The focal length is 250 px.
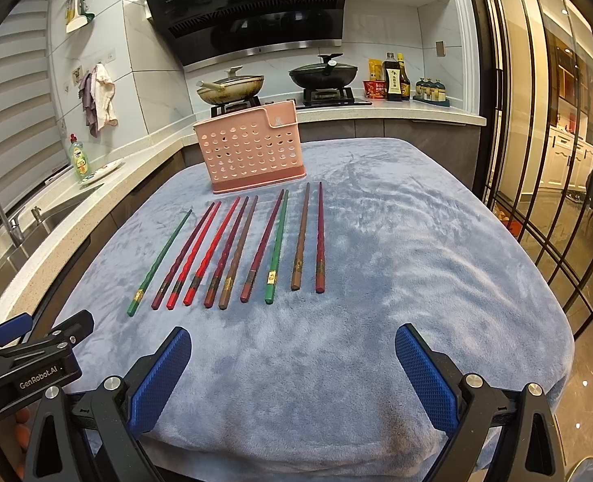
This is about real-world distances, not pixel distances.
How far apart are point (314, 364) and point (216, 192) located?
392 mm

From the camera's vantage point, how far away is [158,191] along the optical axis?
583mm

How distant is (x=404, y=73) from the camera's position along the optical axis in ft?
3.378

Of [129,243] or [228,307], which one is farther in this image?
[129,243]

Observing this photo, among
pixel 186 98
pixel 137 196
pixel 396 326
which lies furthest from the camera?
pixel 186 98

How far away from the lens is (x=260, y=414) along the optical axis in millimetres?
147

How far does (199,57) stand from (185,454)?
1.571 meters

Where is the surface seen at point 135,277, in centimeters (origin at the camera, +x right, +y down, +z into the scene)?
(-22.7, 4.8, 29.9)

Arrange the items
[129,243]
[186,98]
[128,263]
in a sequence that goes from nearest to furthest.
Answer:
1. [128,263]
2. [129,243]
3. [186,98]

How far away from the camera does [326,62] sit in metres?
0.939

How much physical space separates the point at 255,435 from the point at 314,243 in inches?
8.43

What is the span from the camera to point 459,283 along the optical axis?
209 mm

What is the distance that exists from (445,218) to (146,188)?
73.6cm

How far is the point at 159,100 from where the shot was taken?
35.61 inches

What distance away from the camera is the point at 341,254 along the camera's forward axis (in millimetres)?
272

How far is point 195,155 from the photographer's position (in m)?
0.918

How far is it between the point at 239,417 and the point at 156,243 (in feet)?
1.019

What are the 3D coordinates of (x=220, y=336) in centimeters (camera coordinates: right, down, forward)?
(-6.8, 8.5, 20.9)

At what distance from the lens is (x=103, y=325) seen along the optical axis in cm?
23.2

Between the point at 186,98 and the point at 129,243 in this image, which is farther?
the point at 186,98

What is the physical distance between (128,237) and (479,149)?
1370mm

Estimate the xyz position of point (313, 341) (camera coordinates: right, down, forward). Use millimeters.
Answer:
(14, 81, 193)
